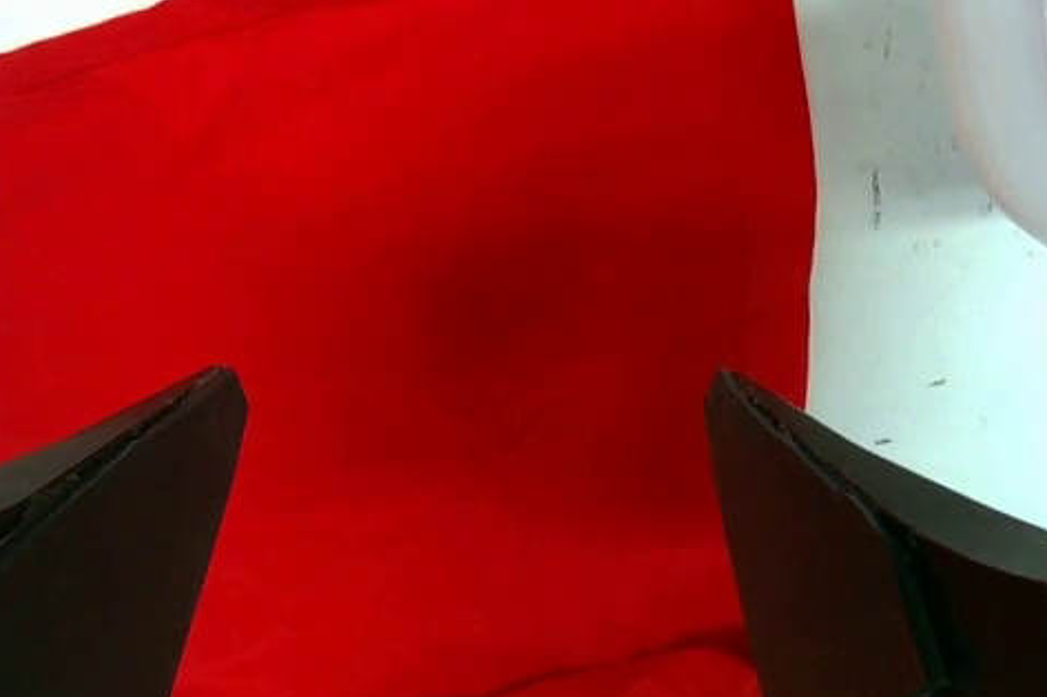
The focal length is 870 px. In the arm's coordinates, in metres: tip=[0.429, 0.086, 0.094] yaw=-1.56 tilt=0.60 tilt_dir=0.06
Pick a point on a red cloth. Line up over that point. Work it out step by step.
Red cloth: pixel (472, 193)
Where the gripper would land: (499, 272)
Offset right in the image ≈ -0.007 m
Offset up in the image ≈ 0.021 m
Image right, in the arm's axes = (cos(yaw), sin(yaw)) = (cos(-1.56), sin(-1.56)) = (0.011, -1.000)
Image up, in the arm's axes = (-sin(yaw), cos(yaw)) = (1.000, 0.011)
Move = offset right × image right + offset up × image up = -0.007 × (0.011, -1.000) + 0.021 × (1.000, 0.011) = (0.021, 0.007) m
Goal = tip + move = (0.429, 0.086) + (0.021, 0.007) = (0.450, 0.093) m
Length of the move = √(0.021² + 0.007²) = 0.022 m
Lined up to begin with (within 0.02 m)? 0.022 ≥ 0.02, so no
